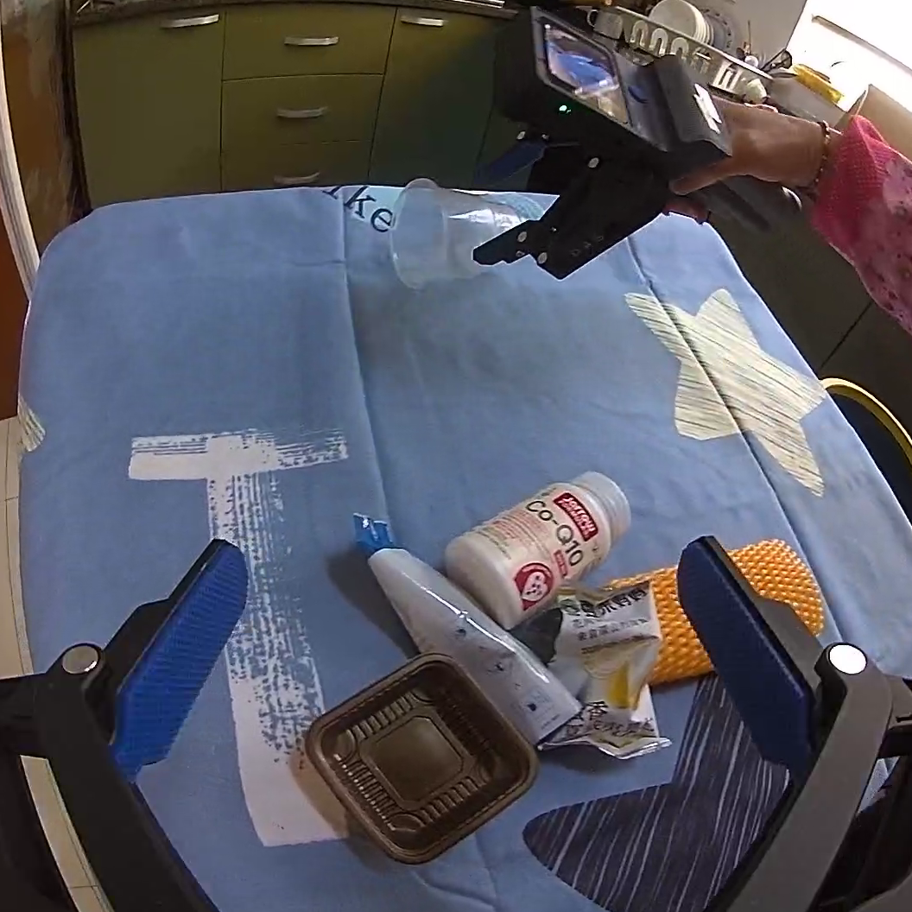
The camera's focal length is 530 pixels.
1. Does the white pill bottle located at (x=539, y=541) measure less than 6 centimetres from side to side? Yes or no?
Yes
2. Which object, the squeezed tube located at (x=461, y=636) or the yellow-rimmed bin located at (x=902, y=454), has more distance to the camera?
The yellow-rimmed bin
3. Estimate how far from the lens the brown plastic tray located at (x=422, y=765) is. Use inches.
6.7 inches
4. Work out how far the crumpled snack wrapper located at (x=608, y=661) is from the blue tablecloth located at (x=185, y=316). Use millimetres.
305 millimetres
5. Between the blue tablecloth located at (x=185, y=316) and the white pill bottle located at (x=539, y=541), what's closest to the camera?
The white pill bottle
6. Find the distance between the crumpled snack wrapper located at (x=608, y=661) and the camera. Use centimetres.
19.2 centimetres
